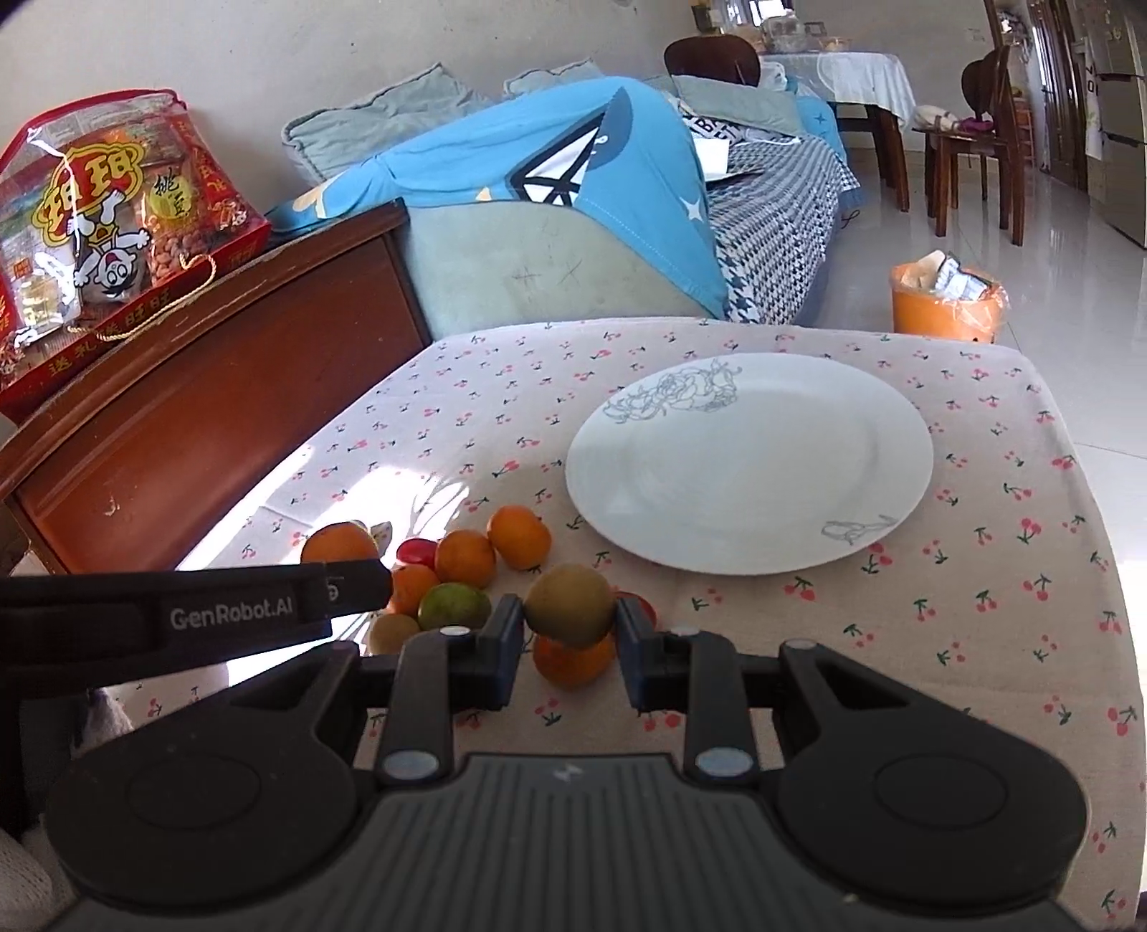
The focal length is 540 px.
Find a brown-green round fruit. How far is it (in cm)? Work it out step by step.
Position in the image: (571, 596)
Opposite edges: (556, 640), (588, 568)
Span in the image = √((588 − 556)² + (640 − 568)²) = 79 px
Actual span ≈ 2.0 cm
Distance = focal length × actual span / span in the image = 540 × 2.0 / 79 = 13.7 cm
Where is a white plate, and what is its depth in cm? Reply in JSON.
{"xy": [746, 464], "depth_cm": 28.4}
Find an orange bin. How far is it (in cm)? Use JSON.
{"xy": [917, 312], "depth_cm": 62.7}
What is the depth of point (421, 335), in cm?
57.5
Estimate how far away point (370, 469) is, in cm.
38.6
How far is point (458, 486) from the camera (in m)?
0.343
